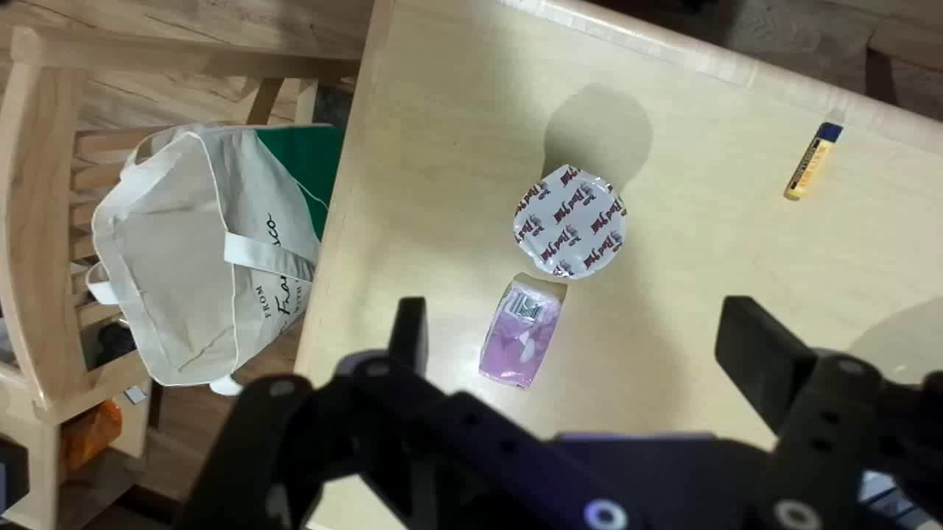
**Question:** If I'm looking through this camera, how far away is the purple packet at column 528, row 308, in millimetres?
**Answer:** 573

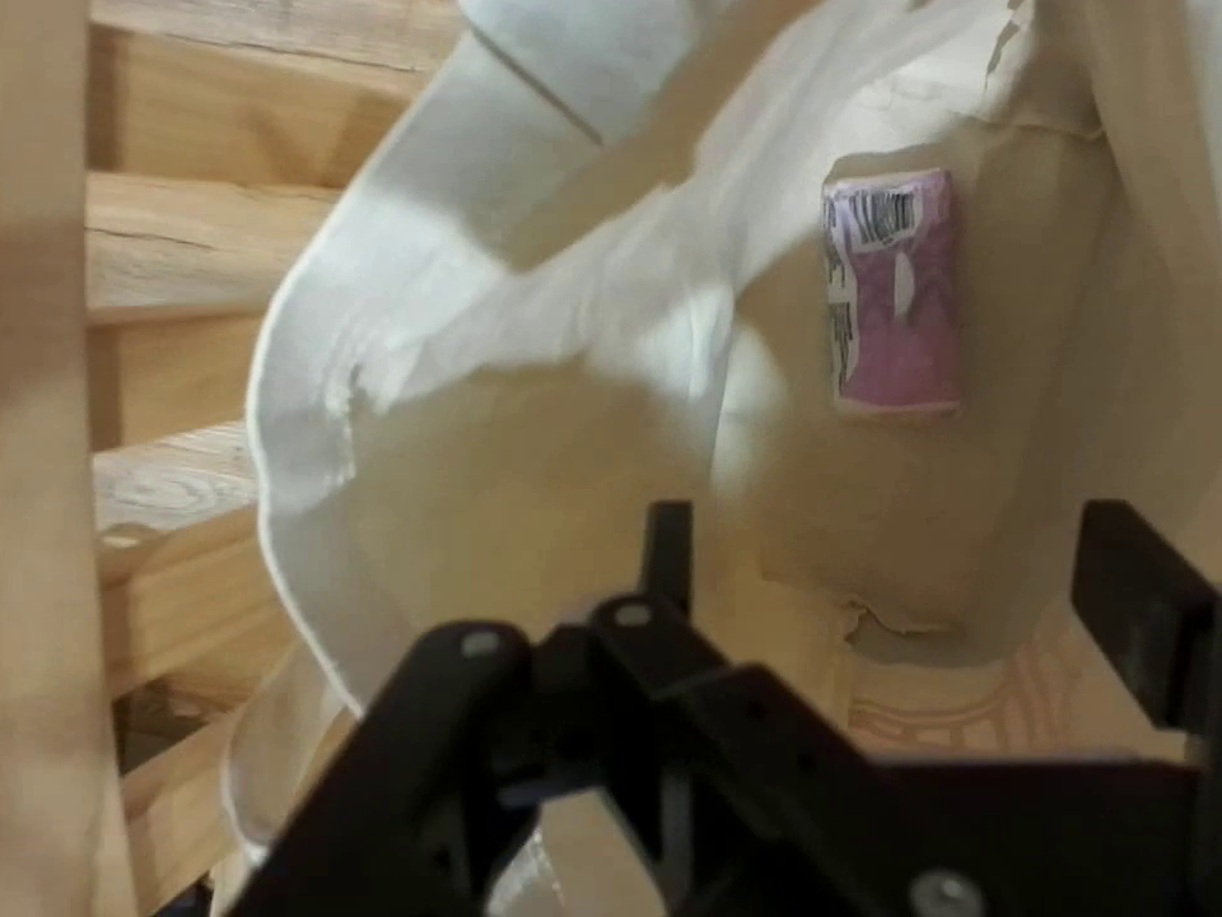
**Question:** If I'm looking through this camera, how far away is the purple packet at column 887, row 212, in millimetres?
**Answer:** 429

